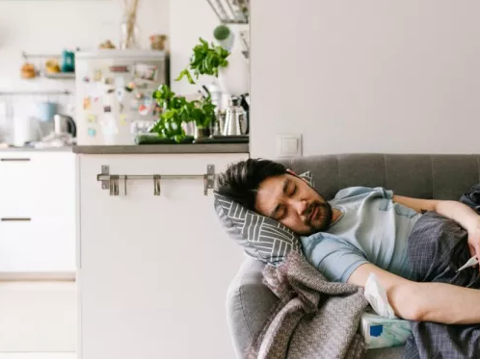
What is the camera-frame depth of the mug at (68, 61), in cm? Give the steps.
Edges: (67, 50), (67, 72)
Real size parallel to the image plane ≈ 19.0 cm
Size in pixels = 72 - 50 = 22 px
Focal length ≈ 540 px
Depth = focal length × real size / size in pixels = 540 × 19.0 / 22 = 466.4 cm
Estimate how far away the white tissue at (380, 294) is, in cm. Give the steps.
Edges: (370, 273), (395, 318)
Real size parallel to the image plane ≈ 11.8 cm
Size in pixels = √((395 - 370)² + (318 - 273)²) = 51 px
Depth = focal length × real size / size in pixels = 540 × 11.8 / 51 = 124.9 cm
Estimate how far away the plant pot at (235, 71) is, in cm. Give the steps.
Edges: (235, 51), (235, 96)
Real size parallel to the image plane ≈ 33.6 cm
Size in pixels = 96 - 51 = 45 px
Depth = focal length × real size / size in pixels = 540 × 33.6 / 45 = 403.2 cm
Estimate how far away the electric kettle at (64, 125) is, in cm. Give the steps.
Edges: (53, 125), (76, 125)
Real size parallel to the image plane ≈ 19.2 cm
Size in pixels = 76 - 53 = 23 px
Depth = focal length × real size / size in pixels = 540 × 19.2 / 23 = 450.8 cm
